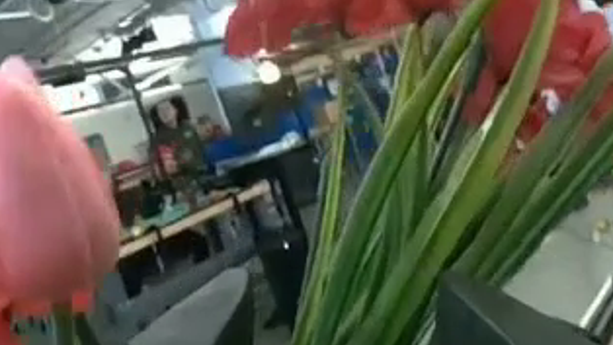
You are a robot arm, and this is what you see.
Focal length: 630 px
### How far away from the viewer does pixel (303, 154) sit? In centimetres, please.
425

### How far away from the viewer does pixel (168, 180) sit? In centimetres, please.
392

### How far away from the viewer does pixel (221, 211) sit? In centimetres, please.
350

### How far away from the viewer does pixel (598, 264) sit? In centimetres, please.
312

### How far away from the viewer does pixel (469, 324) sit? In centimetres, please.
9

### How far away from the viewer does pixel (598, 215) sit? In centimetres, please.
380

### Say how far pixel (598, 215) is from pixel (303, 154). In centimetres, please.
186

